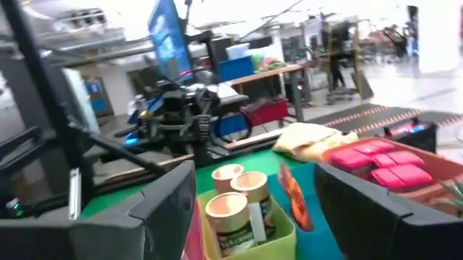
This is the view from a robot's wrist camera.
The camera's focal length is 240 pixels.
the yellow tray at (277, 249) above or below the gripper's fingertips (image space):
Below.
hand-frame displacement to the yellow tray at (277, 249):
4.5 cm to the right, 19.0 cm down, 13.3 cm forward.
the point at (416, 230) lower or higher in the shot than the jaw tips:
Lower.
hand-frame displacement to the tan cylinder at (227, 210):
1.9 cm to the left, 15.1 cm down, 16.0 cm forward.
